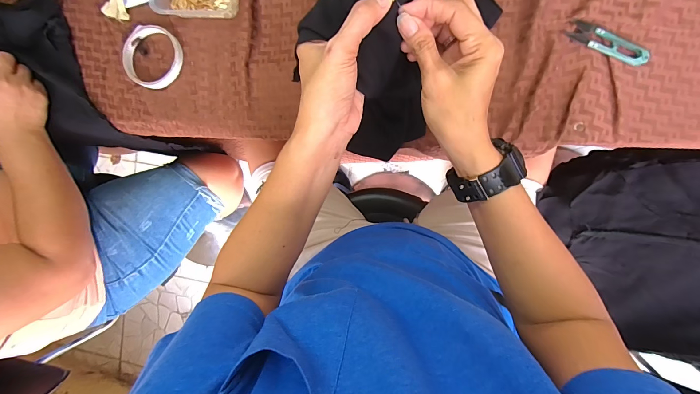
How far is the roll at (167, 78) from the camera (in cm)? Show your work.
Endpoints: (153, 25), (153, 89)
Physical size ~ 9.3 cm
Apparent size = 89 - 25 = 64 px
Focal length ~ 310 px
Distance from the camera = focal length * physical size / apparent size = 310 * 9.3 / 64 = 45.0 cm
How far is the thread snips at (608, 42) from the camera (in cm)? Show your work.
Endpoints: (570, 22), (650, 57)
Physical size ~ 10.6 cm
Apparent size = sqrt((650 - 570)**2 + (57 - 22)**2) = 87 px
Distance from the camera = focal length * physical size / apparent size = 310 * 10.6 / 87 = 37.8 cm
